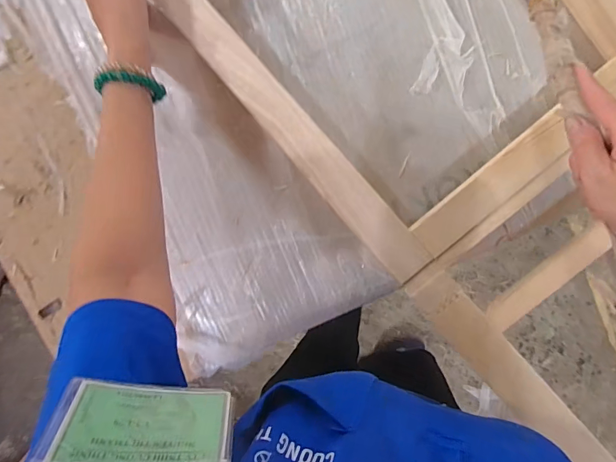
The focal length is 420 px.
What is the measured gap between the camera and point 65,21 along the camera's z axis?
0.49m

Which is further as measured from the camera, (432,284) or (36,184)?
(36,184)

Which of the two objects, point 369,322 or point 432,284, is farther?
point 369,322

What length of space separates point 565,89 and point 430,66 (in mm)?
155

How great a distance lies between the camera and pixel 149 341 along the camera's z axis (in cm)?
30.8

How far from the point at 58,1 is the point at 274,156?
0.30 meters

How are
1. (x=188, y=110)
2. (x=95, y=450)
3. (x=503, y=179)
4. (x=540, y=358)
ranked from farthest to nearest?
(x=540, y=358) → (x=188, y=110) → (x=503, y=179) → (x=95, y=450)

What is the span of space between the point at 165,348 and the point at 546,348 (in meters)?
1.26

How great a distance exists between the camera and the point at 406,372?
91.1cm

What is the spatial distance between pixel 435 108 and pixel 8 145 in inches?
19.69

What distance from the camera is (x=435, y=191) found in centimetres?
49.0

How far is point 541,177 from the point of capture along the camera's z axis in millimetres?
441

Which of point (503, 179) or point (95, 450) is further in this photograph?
point (503, 179)

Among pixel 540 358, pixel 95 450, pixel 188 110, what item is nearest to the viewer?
pixel 95 450

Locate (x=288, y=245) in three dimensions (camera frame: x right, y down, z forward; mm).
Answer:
(-22, 18, 506)

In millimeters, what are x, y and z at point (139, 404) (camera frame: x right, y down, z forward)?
(-103, 107, 259)

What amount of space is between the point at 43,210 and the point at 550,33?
57.3 cm

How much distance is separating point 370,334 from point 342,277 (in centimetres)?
81.0

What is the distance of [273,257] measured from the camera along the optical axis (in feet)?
1.67

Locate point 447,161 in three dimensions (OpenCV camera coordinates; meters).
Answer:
(0.162, -0.080, 0.485)

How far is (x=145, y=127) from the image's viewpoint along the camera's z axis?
0.40 metres

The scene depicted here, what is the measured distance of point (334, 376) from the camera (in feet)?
1.04

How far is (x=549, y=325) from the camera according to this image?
1233 millimetres
